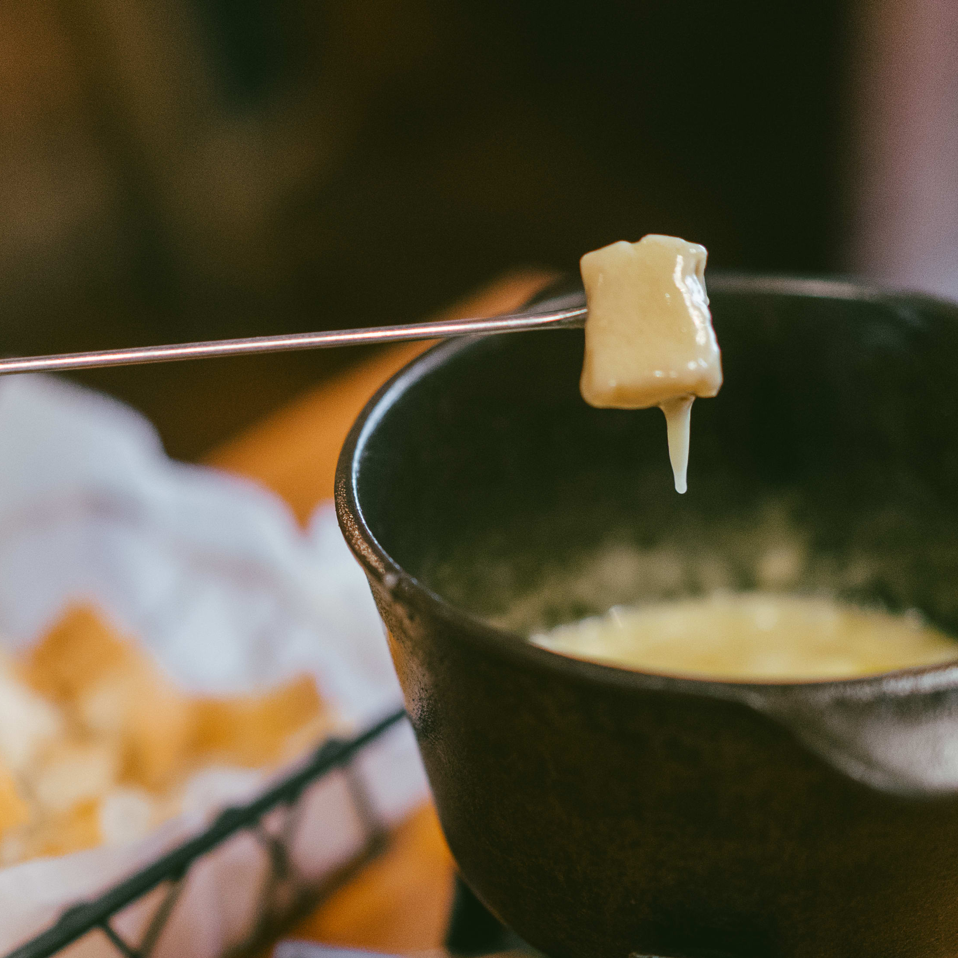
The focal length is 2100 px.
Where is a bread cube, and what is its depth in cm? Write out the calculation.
Position in the image: (648, 324)
Opposite edges: (648, 236), (648, 407)
Span in pixels = 407 − 236 = 171 px
Physical span ≈ 3.4 cm
Distance from the camera = focal length × physical span / span in pixels = 2100 × 3.4 / 171 = 41.8 cm
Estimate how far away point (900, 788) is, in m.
0.349
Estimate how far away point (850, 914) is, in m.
0.371
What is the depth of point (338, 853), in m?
0.535
